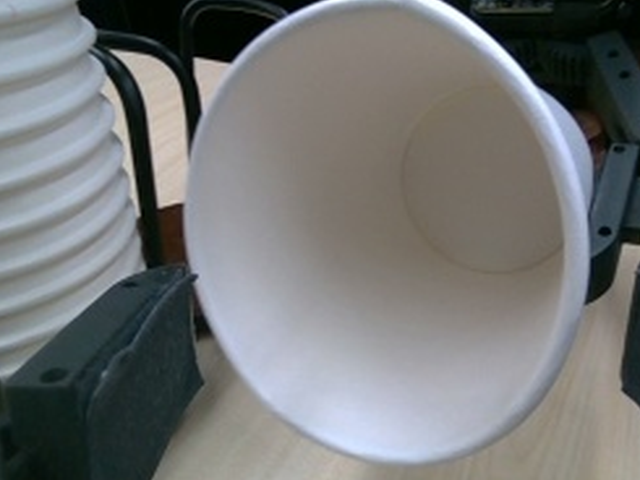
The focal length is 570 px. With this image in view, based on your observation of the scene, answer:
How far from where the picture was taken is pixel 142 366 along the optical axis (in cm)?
7.7

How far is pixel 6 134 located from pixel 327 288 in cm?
8.4

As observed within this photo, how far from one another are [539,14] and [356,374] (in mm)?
133

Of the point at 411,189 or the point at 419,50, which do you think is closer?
the point at 419,50

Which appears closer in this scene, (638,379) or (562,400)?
(638,379)

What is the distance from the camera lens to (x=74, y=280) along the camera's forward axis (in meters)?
0.170

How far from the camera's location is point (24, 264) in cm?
15.6

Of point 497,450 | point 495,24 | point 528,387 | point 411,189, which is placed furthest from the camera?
point 497,450

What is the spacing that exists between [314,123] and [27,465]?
0.089 m

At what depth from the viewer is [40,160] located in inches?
5.90

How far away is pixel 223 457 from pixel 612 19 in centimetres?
20.2

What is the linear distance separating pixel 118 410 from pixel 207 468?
0.495ft

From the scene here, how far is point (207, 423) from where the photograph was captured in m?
0.225

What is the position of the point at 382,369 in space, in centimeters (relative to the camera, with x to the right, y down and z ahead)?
(1.5, 3.0, 12.8)

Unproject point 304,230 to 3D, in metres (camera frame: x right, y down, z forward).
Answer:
(-0.004, -0.002, 0.140)

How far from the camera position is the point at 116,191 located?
0.603 ft

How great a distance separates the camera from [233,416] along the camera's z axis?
0.748 ft

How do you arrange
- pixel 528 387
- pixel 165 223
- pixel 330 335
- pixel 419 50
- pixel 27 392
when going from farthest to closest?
pixel 165 223, pixel 330 335, pixel 419 50, pixel 528 387, pixel 27 392

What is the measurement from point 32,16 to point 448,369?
12.4cm

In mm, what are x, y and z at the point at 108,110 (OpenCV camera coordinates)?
(-64, -39, 178)

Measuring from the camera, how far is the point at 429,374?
0.124 m

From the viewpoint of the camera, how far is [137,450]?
7.6cm

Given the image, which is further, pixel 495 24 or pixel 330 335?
pixel 495 24
